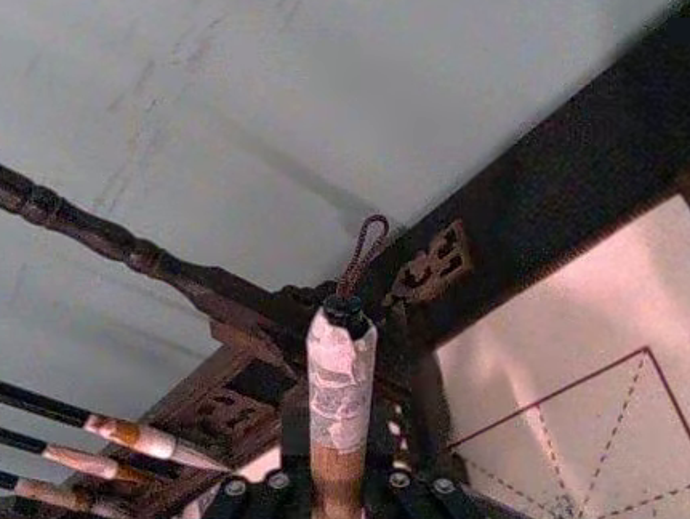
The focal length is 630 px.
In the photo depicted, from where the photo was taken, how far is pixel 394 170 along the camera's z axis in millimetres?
373

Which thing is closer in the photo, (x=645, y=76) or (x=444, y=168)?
(x=645, y=76)

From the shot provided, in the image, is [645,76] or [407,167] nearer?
[645,76]

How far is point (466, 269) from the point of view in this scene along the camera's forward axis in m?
0.34

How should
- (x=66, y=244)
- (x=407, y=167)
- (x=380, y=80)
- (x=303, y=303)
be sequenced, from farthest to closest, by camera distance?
(x=66, y=244) → (x=407, y=167) → (x=380, y=80) → (x=303, y=303)

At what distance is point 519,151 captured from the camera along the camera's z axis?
35.1cm

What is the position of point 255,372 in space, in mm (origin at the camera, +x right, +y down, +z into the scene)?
(-44, 55, 312)

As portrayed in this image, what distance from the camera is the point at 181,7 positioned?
28.6cm

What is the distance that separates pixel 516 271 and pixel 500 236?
0.03 metres

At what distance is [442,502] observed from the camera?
0.14 m

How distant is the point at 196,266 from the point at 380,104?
15.0cm

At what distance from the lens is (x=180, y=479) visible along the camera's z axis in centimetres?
35.6

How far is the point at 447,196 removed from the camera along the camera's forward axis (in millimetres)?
393

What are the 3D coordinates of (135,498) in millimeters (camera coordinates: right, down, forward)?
(-123, 140, 368)

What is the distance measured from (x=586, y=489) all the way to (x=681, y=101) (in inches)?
6.68

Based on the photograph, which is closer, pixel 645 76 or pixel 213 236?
pixel 645 76

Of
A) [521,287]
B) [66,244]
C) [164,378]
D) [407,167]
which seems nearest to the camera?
[521,287]

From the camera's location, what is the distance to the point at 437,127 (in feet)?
1.16

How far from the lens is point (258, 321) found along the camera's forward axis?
0.25m

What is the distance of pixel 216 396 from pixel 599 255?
7.27 inches

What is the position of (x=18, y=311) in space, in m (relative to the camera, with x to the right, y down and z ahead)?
(-0.235, 0.038, 0.442)

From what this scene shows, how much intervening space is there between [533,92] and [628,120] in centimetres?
5.7

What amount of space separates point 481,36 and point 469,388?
172 mm
